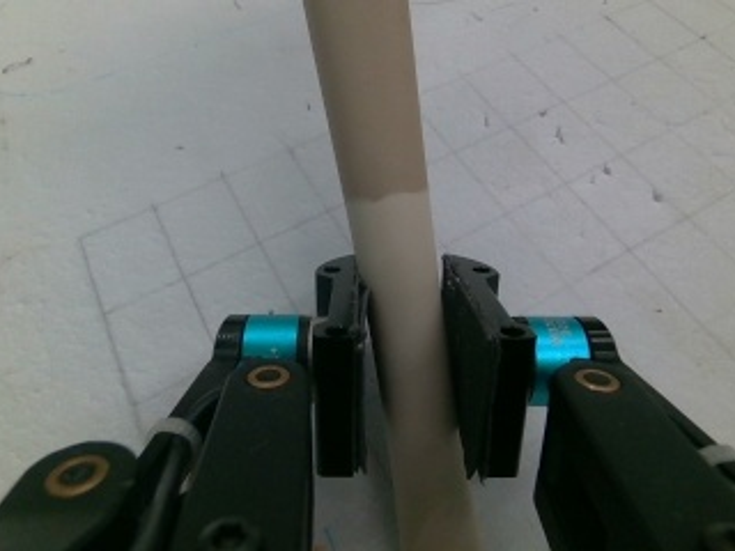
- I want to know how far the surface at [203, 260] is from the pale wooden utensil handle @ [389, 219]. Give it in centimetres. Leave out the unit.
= 6.1
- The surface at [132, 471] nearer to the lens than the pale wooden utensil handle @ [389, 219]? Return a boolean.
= True
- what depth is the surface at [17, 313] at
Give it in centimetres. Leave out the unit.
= 11.5
